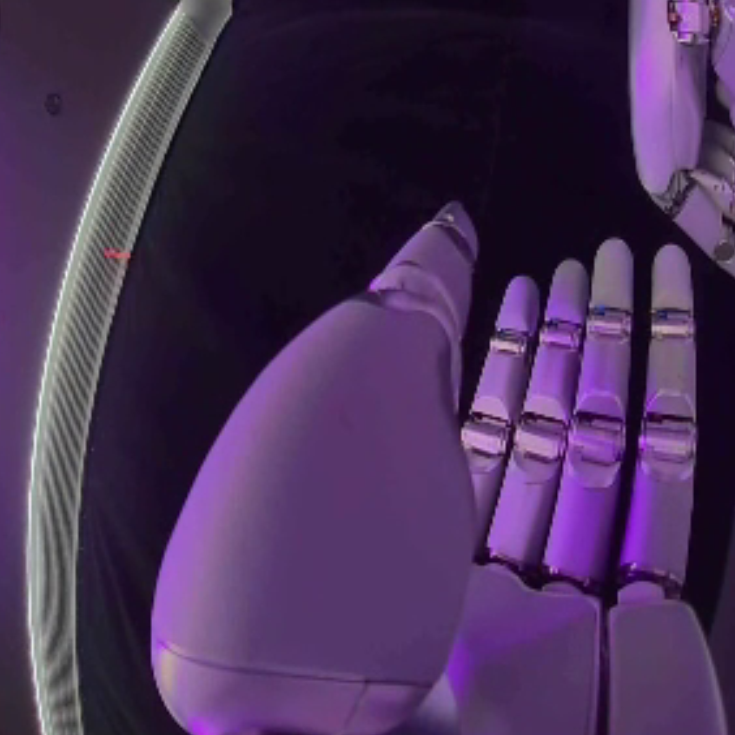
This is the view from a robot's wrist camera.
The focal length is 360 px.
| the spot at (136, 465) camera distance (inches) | 35.3 |
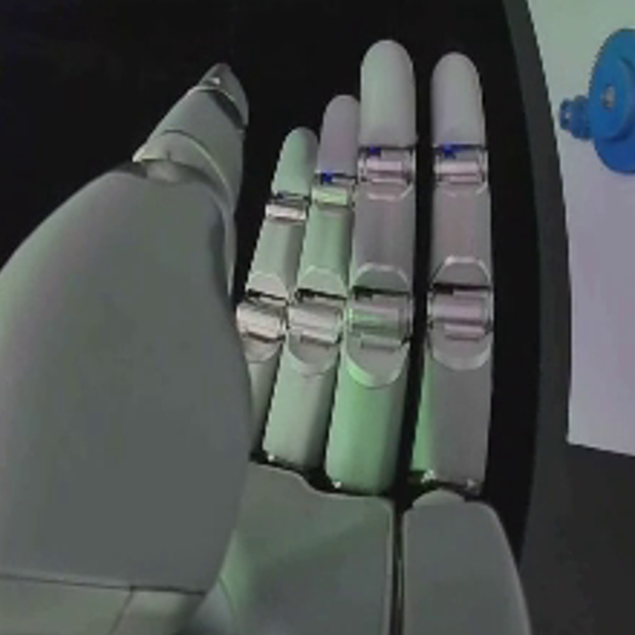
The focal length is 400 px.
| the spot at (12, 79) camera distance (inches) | 23.5 |
